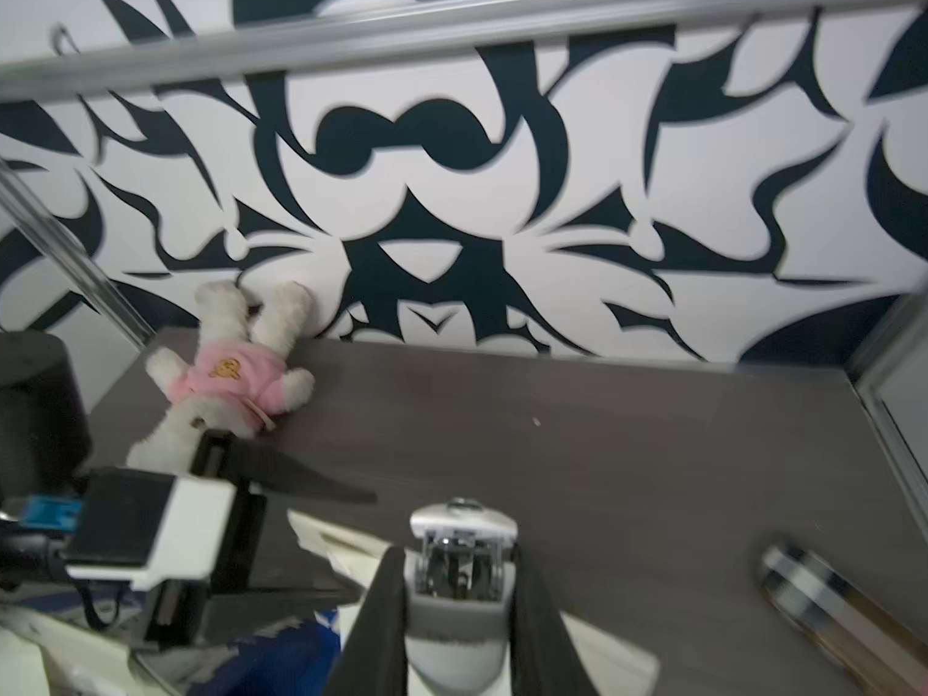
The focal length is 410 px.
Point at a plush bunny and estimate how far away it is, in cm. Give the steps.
Position in the image: (237, 386)
Endpoints: (147, 361), (310, 394)
Apparent span = √((310 - 147)² + (394 - 361)²) = 166 px
True span ≈ 22.1 cm
Distance from the camera = focal length · true span / apparent span = 410 · 22.1 / 166 = 54.6 cm
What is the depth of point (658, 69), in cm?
36.6
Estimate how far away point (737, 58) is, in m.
0.349
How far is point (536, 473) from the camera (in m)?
0.506
